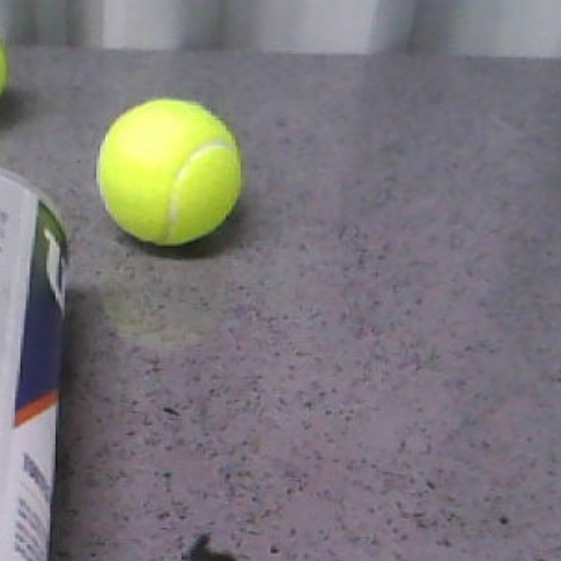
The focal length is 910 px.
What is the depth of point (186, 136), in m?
0.404
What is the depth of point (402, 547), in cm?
31.5
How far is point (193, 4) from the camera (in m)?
0.623
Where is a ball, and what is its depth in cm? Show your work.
Location: (167, 169)
Opposite edges: (169, 100), (169, 245)
Size in the image = 245 − 100 = 145 px
Physical size ≈ 6.4 cm
Distance from the camera = focal length × physical size / size in the image = 910 × 6.4 / 145 = 40.2 cm
